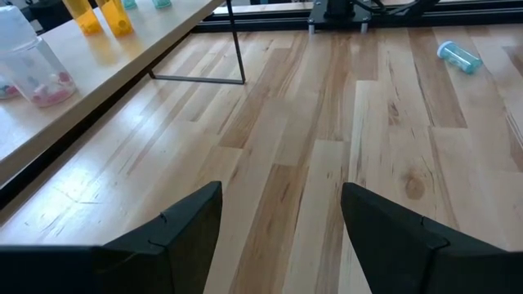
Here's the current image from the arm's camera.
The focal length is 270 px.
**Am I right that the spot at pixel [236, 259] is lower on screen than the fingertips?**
yes

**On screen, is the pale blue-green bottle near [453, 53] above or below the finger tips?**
above

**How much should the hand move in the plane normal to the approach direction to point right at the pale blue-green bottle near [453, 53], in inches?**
11.1 inches right; 2.2 inches up

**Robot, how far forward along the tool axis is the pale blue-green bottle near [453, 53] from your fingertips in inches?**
about 13.3 inches

